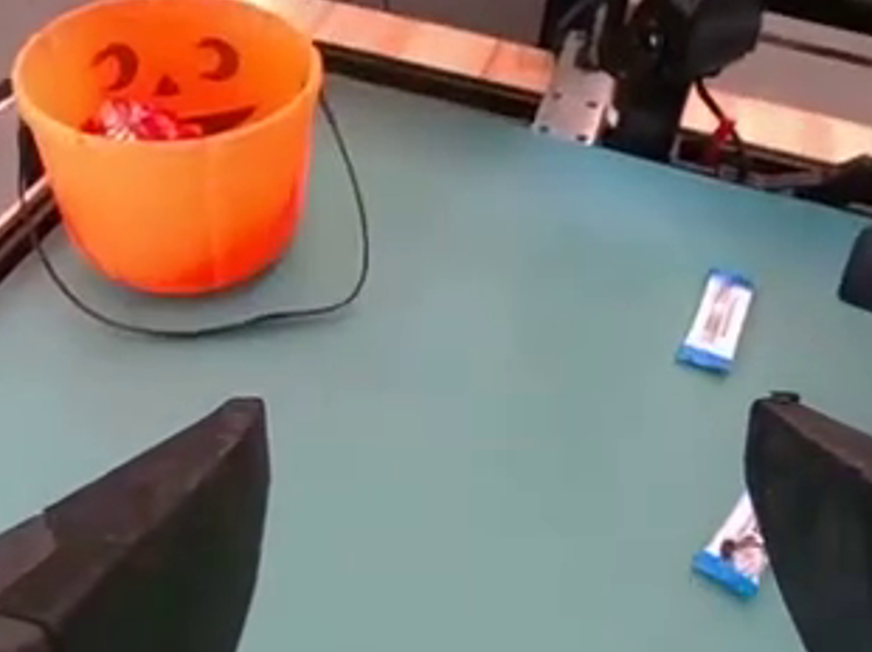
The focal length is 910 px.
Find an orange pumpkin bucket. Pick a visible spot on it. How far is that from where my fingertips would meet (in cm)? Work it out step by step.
Where the fingertips would meet: at (514, 438), depth ~ 11.0 cm
Orange pumpkin bucket: at (181, 209), depth ~ 51.6 cm
Forward = object depth - fingertip depth = 51.6 - 11.0 = 40.6 cm
Right of the fingertips ~ -15.1 cm
Down from the fingertips ~ -5.9 cm
Total distance = sqrt(forward**2 + right**2 + down**2) = sqrt(40.6**2 + (-15.1)**2 + (-5.9)**2) = 43.7 cm
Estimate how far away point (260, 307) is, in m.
0.578
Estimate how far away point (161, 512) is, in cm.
7.5
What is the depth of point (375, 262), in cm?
62.0
